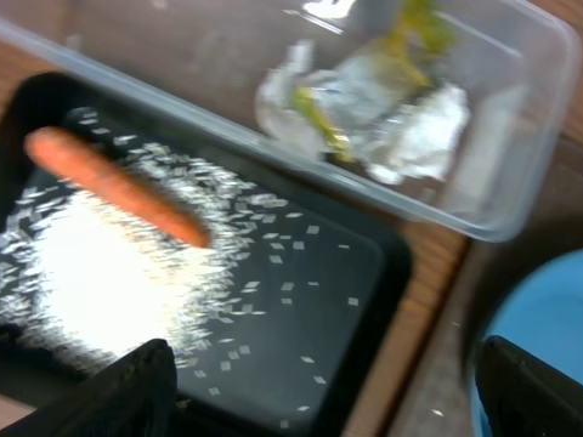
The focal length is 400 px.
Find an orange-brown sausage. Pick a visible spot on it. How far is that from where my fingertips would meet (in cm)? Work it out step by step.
Where the fingertips would meet: pixel (317, 359), depth ≈ 9.5 cm
Orange-brown sausage: pixel (56, 149), depth ≈ 24.6 cm
Forward = object depth - fingertip depth = 24.6 - 9.5 = 15.1 cm
Right of the fingertips ≈ -16.6 cm
Down from the fingertips ≈ -7.7 cm
Total distance = √(forward² + right² + down²) = √(15.1² + (-16.6)² + (-7.7)²) = 23.7 cm
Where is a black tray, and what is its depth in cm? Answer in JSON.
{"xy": [363, 273], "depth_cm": 29.8}
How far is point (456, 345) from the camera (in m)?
0.307
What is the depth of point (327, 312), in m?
0.293
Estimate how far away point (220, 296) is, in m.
0.282
